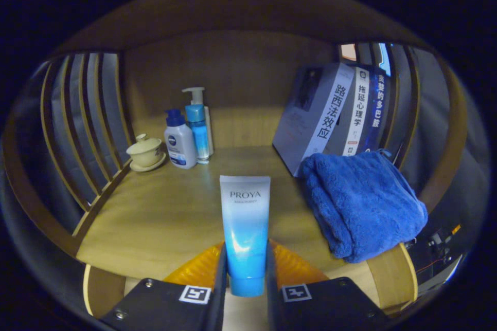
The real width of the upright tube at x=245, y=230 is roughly 0.034 m.
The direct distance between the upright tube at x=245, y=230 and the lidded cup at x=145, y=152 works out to 0.295 m.
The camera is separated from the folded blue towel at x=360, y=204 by 0.156 m.
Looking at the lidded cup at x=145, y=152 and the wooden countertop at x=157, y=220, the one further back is the lidded cup.
